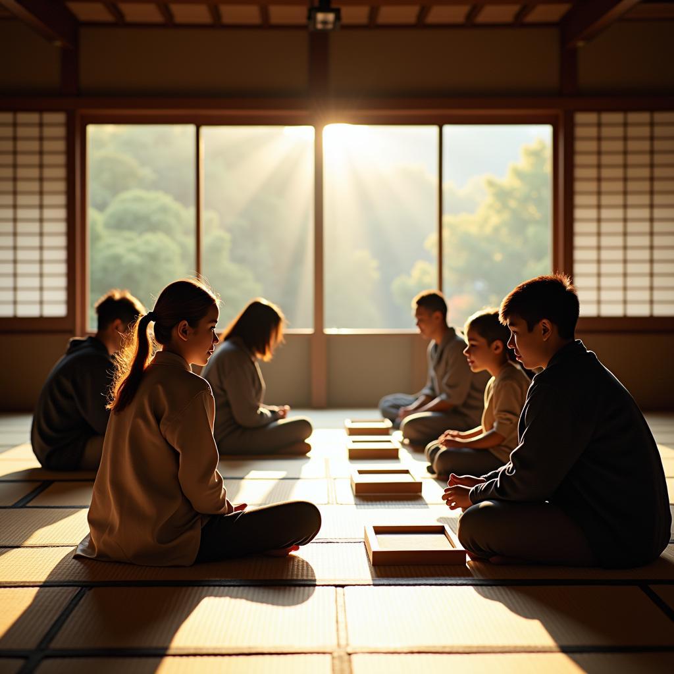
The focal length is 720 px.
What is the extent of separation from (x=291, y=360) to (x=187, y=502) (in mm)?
3963

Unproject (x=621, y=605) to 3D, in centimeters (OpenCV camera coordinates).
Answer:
(71, 67, 180)

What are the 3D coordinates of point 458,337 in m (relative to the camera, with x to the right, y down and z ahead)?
(0.70, 0.01, 4.16)

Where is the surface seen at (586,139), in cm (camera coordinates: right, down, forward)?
(203, -161, 588)

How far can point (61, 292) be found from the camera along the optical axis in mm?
5852

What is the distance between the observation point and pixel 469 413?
160 inches

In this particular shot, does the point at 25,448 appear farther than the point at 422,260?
No

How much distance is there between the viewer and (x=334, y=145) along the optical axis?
17.0m

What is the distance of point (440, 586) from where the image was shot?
194 cm

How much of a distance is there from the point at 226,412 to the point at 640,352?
3.60 m

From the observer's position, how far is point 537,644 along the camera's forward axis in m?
1.60

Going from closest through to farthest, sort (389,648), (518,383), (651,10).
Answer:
(389,648)
(518,383)
(651,10)

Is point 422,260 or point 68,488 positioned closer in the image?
point 68,488

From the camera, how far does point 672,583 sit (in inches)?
76.4

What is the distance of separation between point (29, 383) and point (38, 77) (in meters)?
2.42

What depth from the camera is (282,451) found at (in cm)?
386

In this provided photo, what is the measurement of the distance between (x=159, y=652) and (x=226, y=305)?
1432cm

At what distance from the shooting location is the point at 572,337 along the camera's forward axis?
2.11 m

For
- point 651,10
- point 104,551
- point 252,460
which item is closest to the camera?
point 104,551

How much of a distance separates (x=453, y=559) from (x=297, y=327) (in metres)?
14.3

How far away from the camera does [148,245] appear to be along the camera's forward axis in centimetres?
1489

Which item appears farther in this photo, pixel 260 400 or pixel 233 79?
pixel 233 79

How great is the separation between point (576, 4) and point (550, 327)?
4.26 metres
